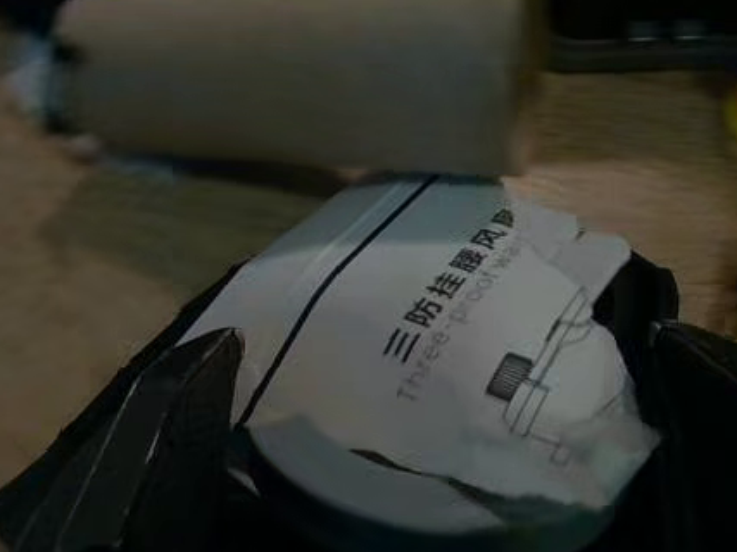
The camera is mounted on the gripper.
The estimated depth of the tube seen at (x=309, y=50) from the camera is 14.0 cm.
In this photo, of the labelled packet seen at (x=446, y=311) and pixel (x=92, y=144), the more distant one is pixel (x=92, y=144).
Taking depth into account, the labelled packet seen at (x=446, y=311) and the tube seen at (x=309, y=50) are 6.3 cm apart.
